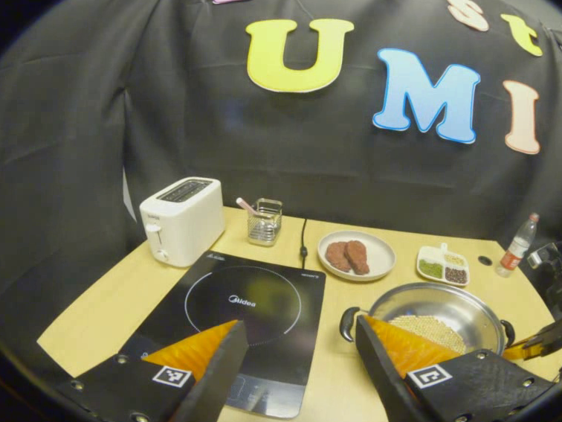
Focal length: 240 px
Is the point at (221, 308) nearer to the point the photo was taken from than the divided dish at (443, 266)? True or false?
True
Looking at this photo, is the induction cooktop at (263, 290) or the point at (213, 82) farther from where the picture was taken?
The point at (213, 82)
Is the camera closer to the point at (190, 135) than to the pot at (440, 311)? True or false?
False
